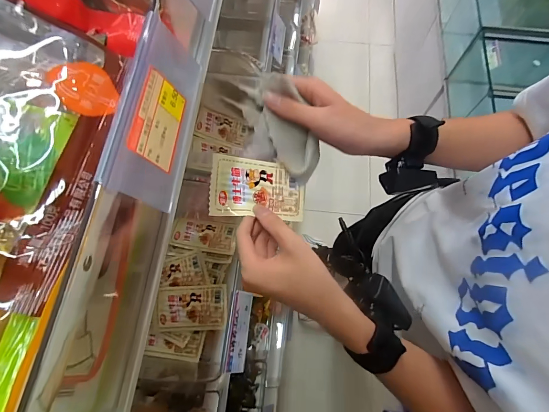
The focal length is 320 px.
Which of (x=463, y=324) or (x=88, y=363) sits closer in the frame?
(x=88, y=363)

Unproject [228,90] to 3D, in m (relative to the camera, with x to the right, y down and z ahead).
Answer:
(-0.050, -0.126, 0.346)

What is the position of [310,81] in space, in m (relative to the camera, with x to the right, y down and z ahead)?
(0.040, -0.140, 0.358)

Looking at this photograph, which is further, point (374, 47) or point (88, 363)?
point (374, 47)

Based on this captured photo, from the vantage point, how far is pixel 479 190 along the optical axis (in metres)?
0.362

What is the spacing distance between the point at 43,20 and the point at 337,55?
7.088ft

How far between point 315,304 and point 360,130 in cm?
19.2

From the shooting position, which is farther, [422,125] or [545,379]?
[422,125]

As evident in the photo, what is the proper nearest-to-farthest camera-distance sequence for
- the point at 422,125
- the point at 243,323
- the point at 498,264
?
1. the point at 498,264
2. the point at 422,125
3. the point at 243,323

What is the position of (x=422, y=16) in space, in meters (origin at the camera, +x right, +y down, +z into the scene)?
(0.629, -0.802, 1.349)

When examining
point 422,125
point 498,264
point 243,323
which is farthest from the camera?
point 243,323

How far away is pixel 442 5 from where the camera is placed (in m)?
1.308

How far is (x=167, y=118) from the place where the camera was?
0.175 meters

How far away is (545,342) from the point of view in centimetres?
22.5

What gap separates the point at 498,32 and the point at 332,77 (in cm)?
120.1

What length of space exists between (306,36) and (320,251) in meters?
0.987

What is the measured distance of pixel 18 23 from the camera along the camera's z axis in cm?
16.7

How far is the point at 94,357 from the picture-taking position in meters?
0.169

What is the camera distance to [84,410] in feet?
0.601

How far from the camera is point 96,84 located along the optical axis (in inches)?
6.84

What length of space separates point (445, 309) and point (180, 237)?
397 mm

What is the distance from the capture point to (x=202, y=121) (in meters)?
0.596

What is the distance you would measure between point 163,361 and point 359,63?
2099 millimetres
